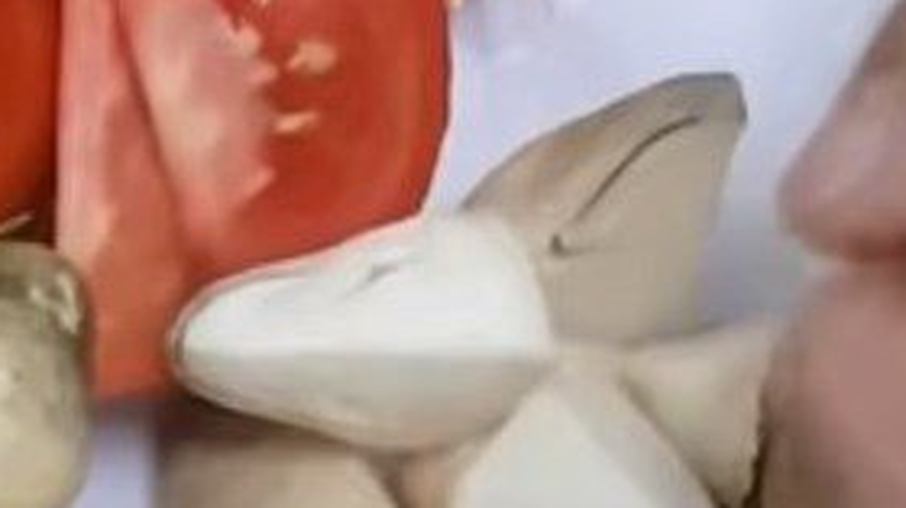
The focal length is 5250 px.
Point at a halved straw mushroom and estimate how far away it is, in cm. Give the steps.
Pixel: (376, 334)
Edge pixels: (173, 360), (548, 315)
Size in the image = √((548 - 173)² + (360 - 315)²) = 378 px
Real size ≈ 3.4 cm
Depth = focal length × real size / size in the image = 5250 × 3.4 / 378 = 47.2 cm
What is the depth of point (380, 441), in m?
0.485
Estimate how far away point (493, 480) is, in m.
0.479
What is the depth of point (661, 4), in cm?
51.0
